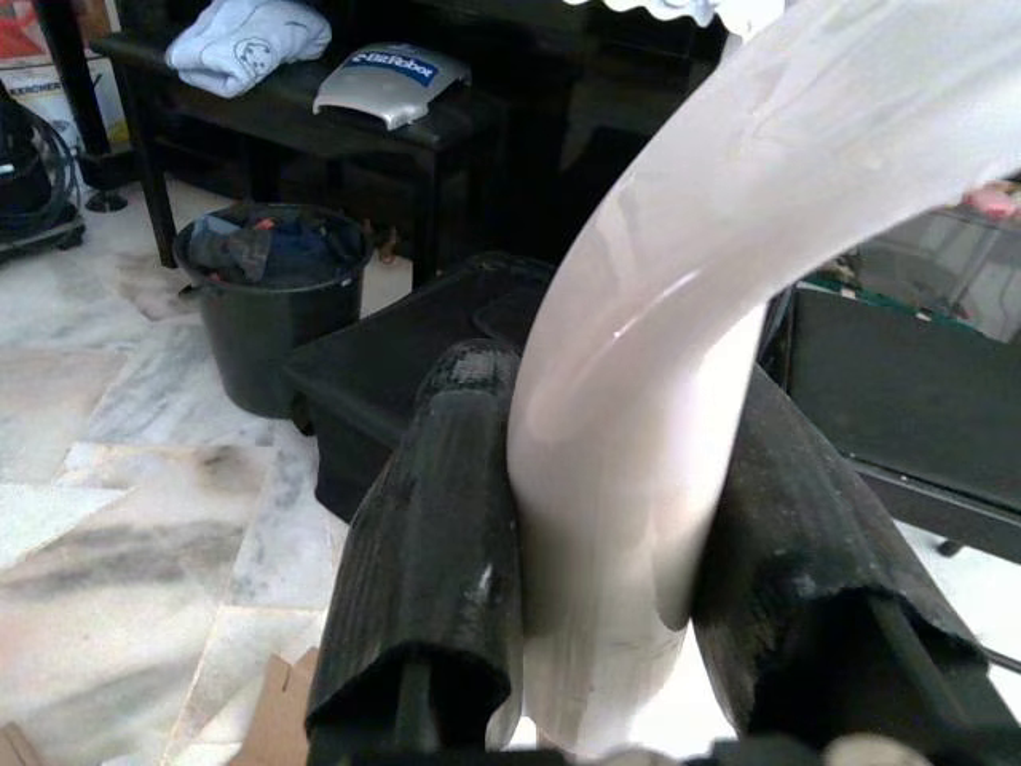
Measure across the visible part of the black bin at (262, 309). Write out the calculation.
Actual size ~ 24.8 cm
Opposite edges: (207, 330), (363, 272)
Size in the image = sqrt((363 - 207)**2 + (330 - 272)**2) = 166 px
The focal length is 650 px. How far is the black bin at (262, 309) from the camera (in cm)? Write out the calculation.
Distance from the camera = focal length * actual size / size in the image = 650 * 24.8 / 166 = 97.1 cm
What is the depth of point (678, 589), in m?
0.067
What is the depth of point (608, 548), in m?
0.062
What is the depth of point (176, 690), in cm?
71.1
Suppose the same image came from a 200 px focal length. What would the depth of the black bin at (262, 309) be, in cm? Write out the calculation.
Distance from the camera = focal length * actual size / size in the image = 200 * 24.8 / 166 = 29.9 cm
